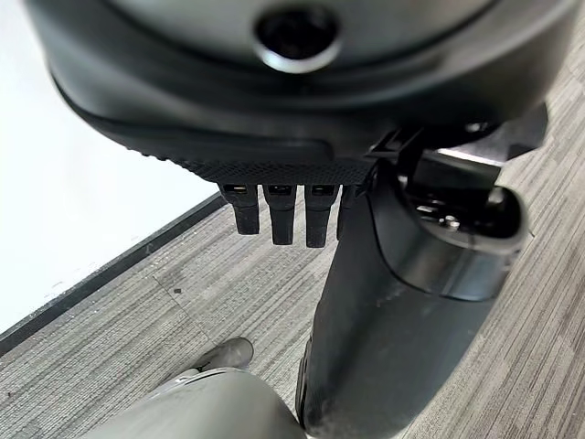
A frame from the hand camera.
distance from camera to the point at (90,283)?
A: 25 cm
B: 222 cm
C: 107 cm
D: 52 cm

D

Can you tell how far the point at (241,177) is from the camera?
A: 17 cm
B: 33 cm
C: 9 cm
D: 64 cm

C

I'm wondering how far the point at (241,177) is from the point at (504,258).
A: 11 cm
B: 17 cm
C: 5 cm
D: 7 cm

D

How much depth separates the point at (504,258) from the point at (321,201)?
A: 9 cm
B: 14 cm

A

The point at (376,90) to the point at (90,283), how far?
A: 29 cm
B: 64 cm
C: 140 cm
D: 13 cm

B

